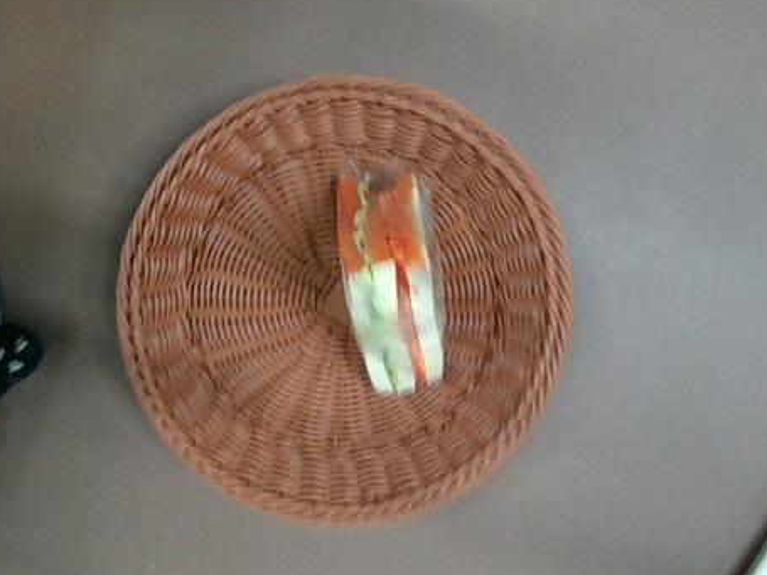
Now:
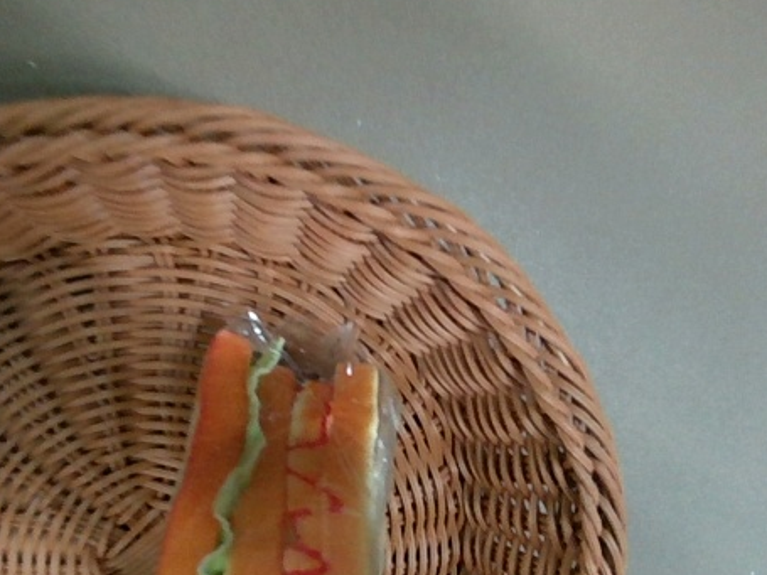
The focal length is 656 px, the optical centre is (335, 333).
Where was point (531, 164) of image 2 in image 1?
[469, 60]
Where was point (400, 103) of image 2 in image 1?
[394, 53]
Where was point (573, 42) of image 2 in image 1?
out of view
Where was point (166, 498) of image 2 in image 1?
[336, 266]
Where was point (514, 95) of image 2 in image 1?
[450, 30]
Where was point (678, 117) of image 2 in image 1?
[541, 10]
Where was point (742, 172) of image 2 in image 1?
[589, 26]
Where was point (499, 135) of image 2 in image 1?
[448, 52]
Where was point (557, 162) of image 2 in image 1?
[482, 55]
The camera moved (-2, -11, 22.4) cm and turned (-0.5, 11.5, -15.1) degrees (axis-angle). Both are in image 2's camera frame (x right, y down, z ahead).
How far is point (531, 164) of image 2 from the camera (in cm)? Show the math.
In image 1: (469, 60)
Lens distortion: small
Without the rotation = (469, 60) rotated by (0.5, -11.5, 15.1) degrees = (402, 88)
Disparity in x = 402 - 531 = -129 px
Pixels from centre = 402 - 335 = 67 px
Depth = (focal length * move right - pixels from centre * move ahead) / disparity = (656 * (-2) - 67 * 22.4) / (-129) = (-1312 - 1500.8) / (-129) = -2812.8 / (-129) = 21.8 cm
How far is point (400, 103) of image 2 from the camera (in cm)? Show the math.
In image 1: (394, 53)
Lens distortion: small
Without the rotation = (394, 53) rotated by (0.5, -11.5, 15.1) degrees = (335, 57)
Disparity in x = 335 - 400 = -65 px
Pixels from centre = 335 - 335 = 0 px
Depth = (focal length * move right - pixels from centre * move ahead) / disparity = (656 * (-2) - 0 * 22.4) / (-65) = (-1312 - 0) / (-65) = -1312 / (-65) = 20.2 cm
